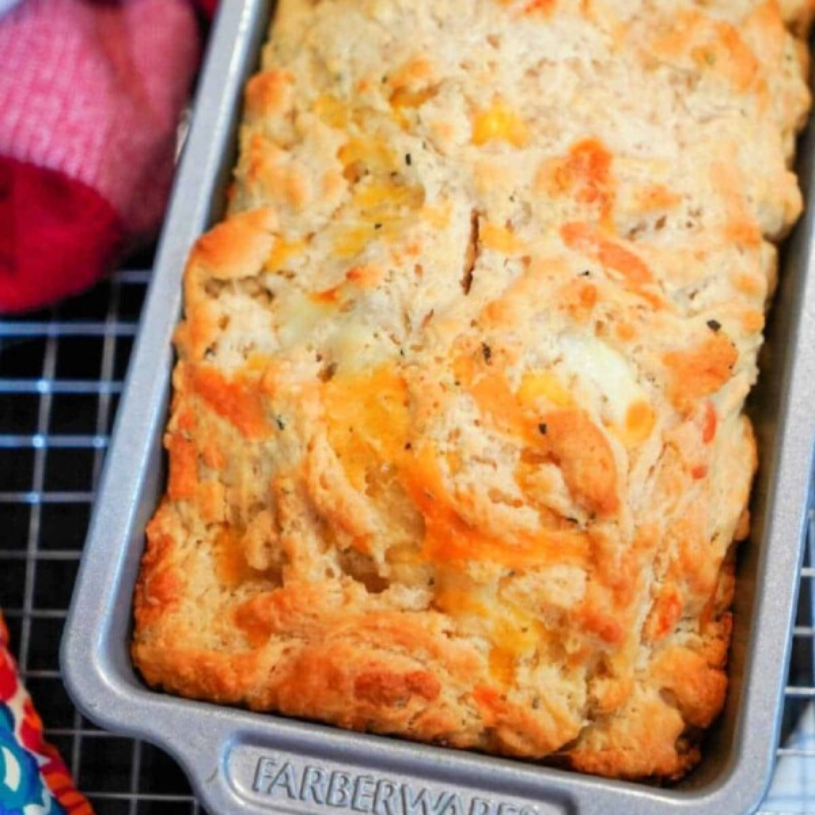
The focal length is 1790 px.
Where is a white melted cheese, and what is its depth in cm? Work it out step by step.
Location: (601, 374)
Edges: (560, 337), (632, 404)
Size in the image = √((632 − 560)² + (404 − 337)²) = 98 px
Physical size ≈ 1.7 cm
Depth = focal length × physical size ÷ size in the image = 1790 × 1.7 ÷ 98 = 31.1 cm
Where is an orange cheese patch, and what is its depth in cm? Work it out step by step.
Location: (474, 539)
Edges: (402, 480), (583, 563)
Size in the image = √((583 − 402)² + (563 − 480)²) = 199 px
Physical size ≈ 3.4 cm
Depth = focal length × physical size ÷ size in the image = 1790 × 3.4 ÷ 199 = 30.6 cm
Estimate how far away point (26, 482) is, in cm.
39.0
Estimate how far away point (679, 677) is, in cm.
31.2
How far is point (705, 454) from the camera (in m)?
0.315
